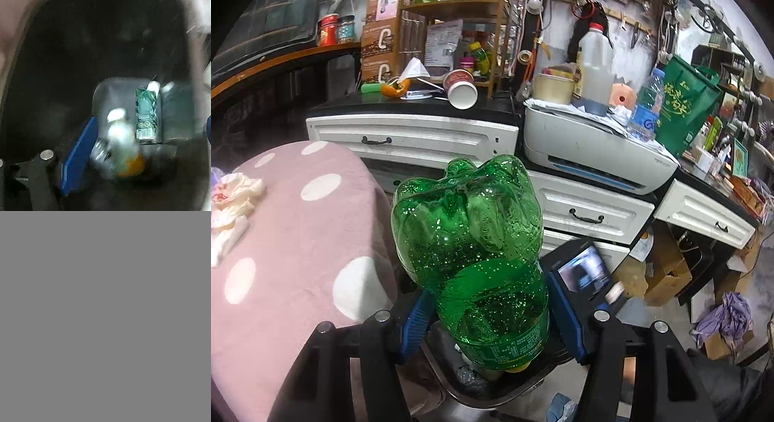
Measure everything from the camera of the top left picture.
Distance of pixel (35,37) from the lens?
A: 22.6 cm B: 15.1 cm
A
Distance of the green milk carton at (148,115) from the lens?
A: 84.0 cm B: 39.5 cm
B
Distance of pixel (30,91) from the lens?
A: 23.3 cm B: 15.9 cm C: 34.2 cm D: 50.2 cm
A
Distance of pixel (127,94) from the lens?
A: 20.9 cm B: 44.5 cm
B
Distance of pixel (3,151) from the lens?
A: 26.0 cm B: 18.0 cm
B
